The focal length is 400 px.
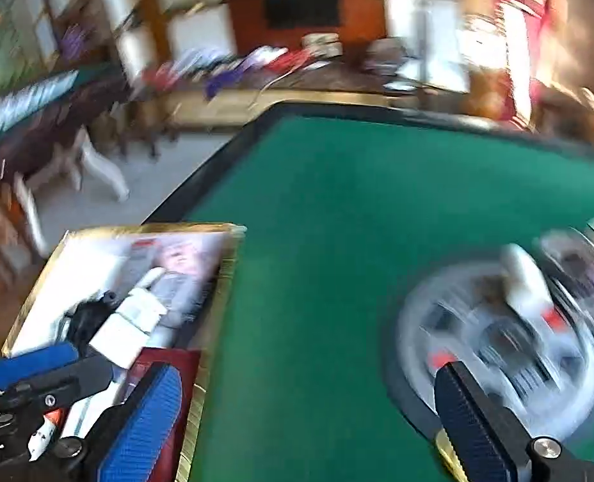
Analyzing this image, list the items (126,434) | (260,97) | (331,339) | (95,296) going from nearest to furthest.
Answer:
1. (126,434)
2. (331,339)
3. (95,296)
4. (260,97)

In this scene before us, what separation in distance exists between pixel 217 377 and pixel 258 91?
6.469 ft

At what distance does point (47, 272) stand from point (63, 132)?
1294 millimetres

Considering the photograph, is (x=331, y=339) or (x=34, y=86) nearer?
(x=331, y=339)

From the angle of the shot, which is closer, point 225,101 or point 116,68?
point 116,68

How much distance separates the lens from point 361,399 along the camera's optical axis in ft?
0.964

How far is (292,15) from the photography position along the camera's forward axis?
2090 mm

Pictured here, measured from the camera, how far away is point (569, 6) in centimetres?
134.8

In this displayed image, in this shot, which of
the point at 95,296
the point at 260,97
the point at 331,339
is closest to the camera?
the point at 331,339

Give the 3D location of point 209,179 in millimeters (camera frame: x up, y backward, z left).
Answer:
(93, -579, 130)

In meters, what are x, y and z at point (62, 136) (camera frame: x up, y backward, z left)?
(0.449, -1.402, 0.971)

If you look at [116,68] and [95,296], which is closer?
[95,296]

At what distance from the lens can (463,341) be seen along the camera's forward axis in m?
0.316

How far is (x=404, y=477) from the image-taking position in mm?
239

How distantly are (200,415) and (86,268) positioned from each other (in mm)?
269

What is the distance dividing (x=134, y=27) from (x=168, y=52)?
1.108ft

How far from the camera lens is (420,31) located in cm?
100.6

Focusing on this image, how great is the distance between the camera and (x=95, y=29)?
2556 mm

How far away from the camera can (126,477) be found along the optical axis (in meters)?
0.074

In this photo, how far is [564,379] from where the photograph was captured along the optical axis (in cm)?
26.6

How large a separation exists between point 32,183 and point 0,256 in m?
0.446

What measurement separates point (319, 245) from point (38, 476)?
0.387 metres

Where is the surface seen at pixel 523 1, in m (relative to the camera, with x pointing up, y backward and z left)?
(0.701, -0.844, -0.634)
